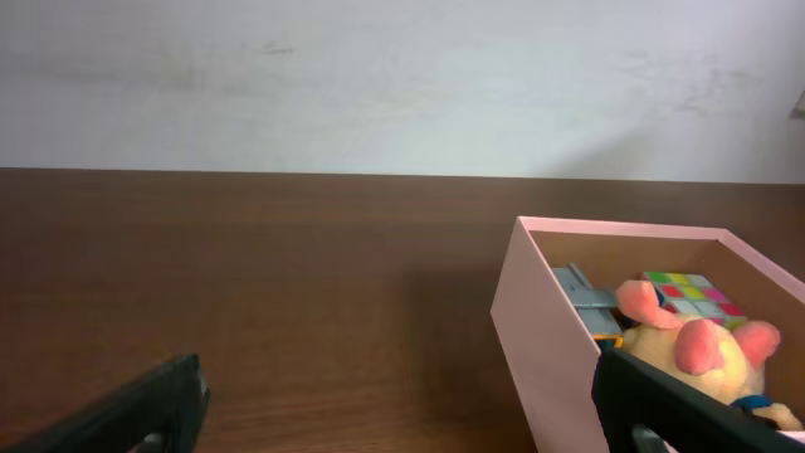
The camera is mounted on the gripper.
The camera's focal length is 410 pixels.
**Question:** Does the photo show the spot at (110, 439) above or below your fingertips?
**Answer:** Below.

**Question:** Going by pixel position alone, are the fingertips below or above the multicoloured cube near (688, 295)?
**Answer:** Below.

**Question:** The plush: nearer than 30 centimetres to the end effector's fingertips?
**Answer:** Yep.

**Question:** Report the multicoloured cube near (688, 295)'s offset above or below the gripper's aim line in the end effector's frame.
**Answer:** Down: 12.4 centimetres.

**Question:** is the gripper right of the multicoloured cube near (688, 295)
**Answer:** Nope.

